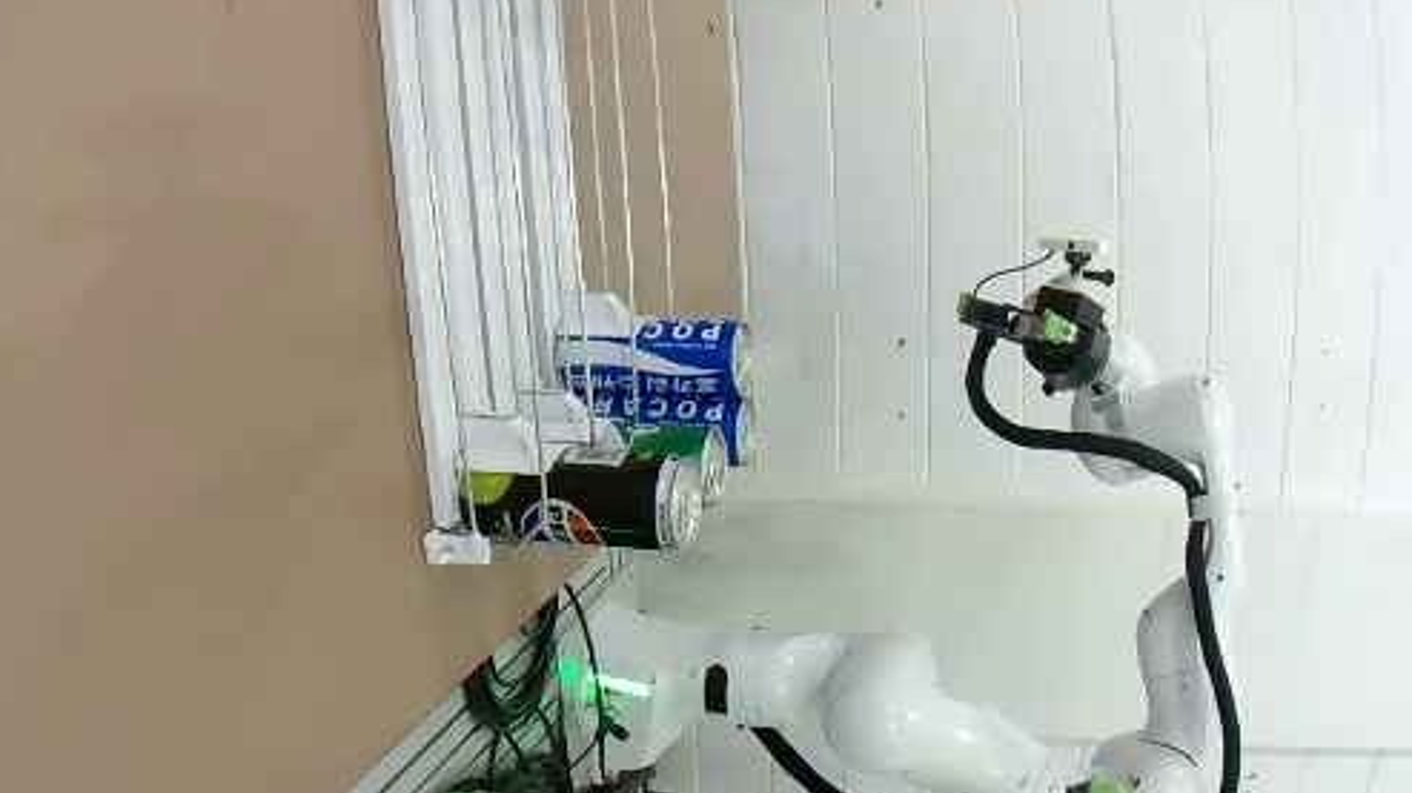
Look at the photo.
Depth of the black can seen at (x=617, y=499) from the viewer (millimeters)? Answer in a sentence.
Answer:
Along the camera's viewing axis, the black can seen at (x=617, y=499) is 564mm out.
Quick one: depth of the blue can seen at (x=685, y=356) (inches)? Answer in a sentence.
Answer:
Relative to the camera, the blue can seen at (x=685, y=356) sits at a depth of 27.6in.
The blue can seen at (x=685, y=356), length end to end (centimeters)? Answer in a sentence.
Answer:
The overall length of the blue can seen at (x=685, y=356) works out to 13.4cm.
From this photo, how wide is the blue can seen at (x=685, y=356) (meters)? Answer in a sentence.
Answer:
The estimated width of the blue can seen at (x=685, y=356) is 0.052m.
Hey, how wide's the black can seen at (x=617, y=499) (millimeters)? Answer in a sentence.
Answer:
The true width of the black can seen at (x=617, y=499) is 51mm.
